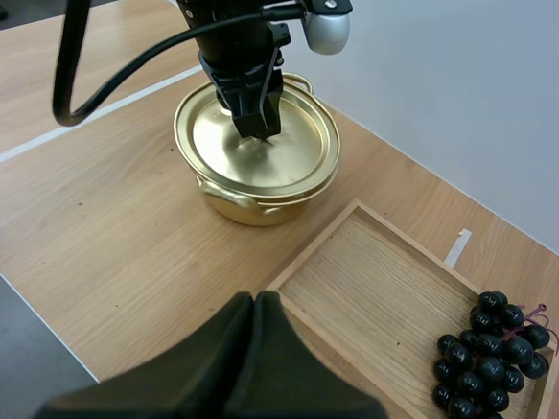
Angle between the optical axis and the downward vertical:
38°
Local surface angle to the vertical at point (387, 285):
89°
